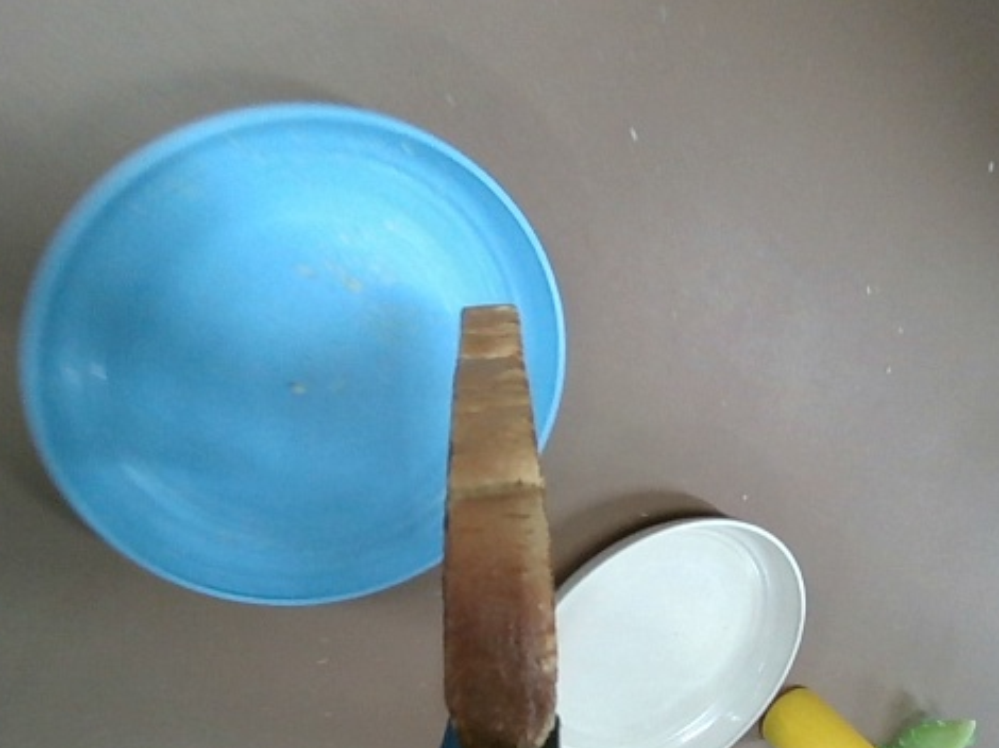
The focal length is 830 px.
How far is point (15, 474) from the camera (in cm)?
30.9
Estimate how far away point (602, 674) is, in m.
0.498
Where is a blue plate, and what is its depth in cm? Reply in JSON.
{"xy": [241, 321], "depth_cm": 31.5}
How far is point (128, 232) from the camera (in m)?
0.280
